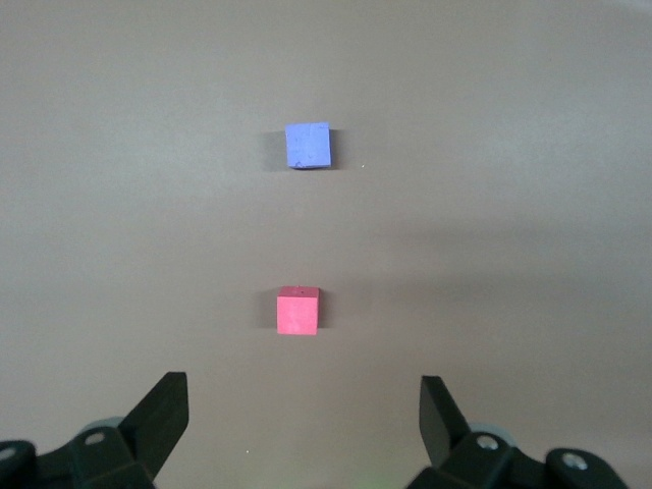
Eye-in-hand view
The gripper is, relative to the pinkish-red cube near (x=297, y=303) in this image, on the right.
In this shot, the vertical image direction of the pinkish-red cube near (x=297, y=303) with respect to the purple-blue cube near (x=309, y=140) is down.
